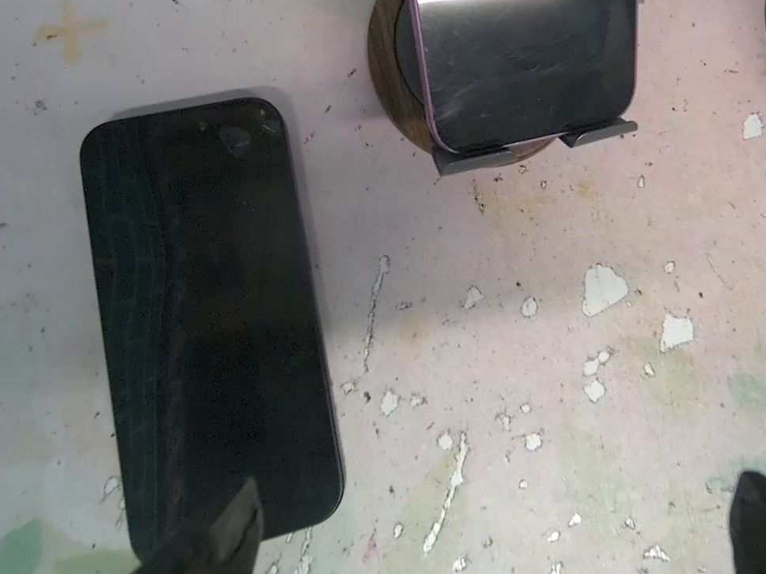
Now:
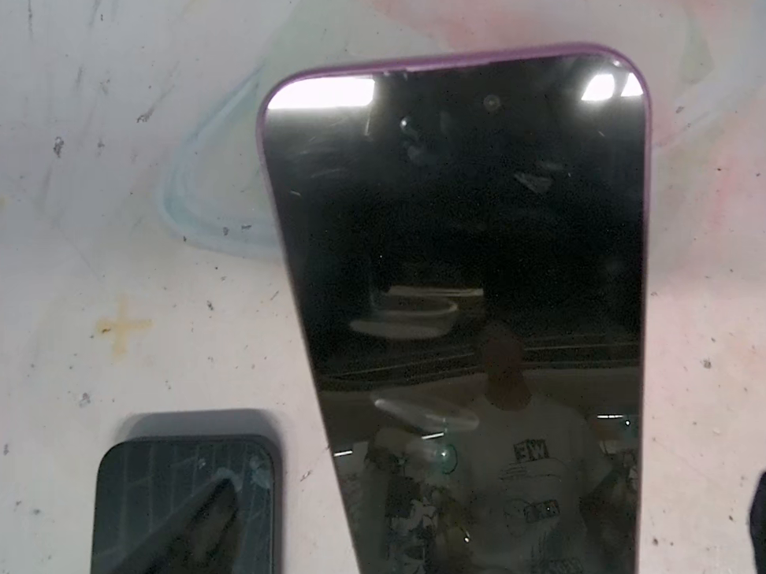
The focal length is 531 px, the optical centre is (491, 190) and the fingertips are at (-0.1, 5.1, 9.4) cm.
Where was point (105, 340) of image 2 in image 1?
[52, 46]
